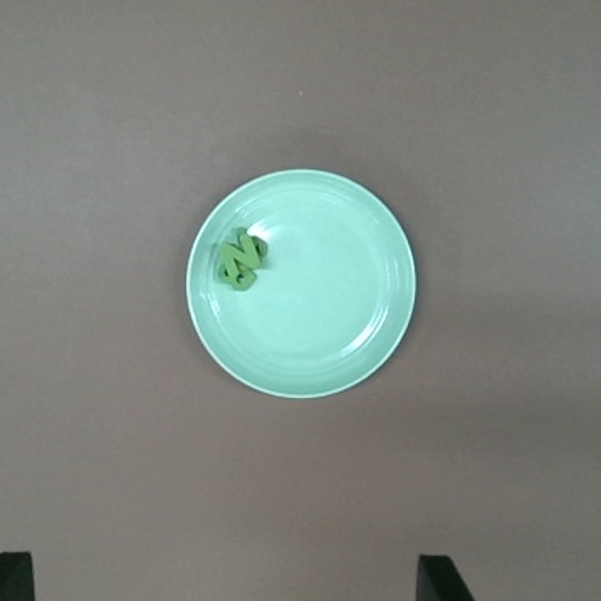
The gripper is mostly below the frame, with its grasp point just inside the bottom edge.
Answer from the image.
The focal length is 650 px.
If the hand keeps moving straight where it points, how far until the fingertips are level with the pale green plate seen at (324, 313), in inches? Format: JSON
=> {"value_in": 17.1}
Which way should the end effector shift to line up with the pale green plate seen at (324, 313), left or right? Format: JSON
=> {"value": "right"}
